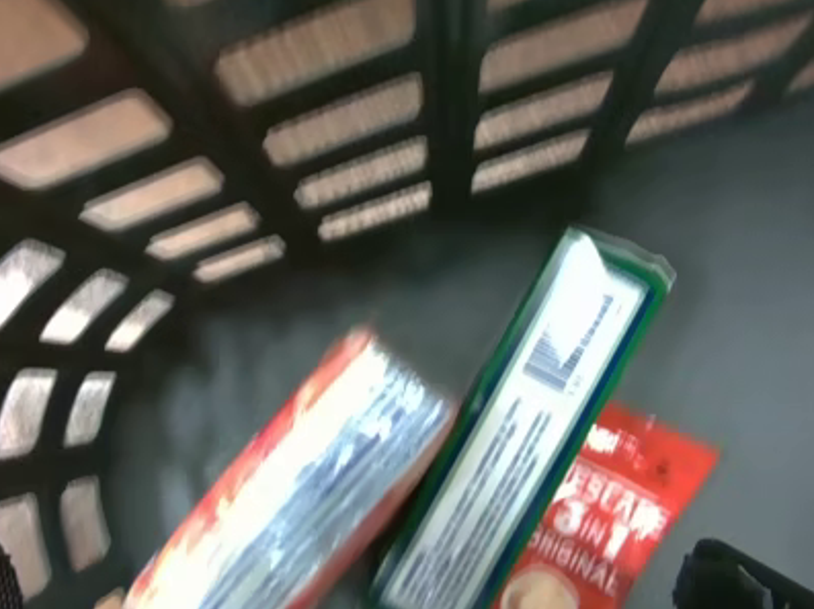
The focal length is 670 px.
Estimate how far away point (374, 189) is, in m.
0.138
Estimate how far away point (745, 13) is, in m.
0.111
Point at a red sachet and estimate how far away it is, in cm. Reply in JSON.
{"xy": [640, 468], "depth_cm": 15.9}
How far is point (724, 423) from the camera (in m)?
0.165
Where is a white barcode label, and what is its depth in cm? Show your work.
Position in the image: (552, 374)
Edges: (476, 425), (549, 466)
Apparent size = √((549 - 476)² + (466 - 425)²) = 84 px
Actual size ≈ 1.7 cm
Distance = focal length · actual size / apparent size = 670 · 1.7 / 84 = 13.6 cm
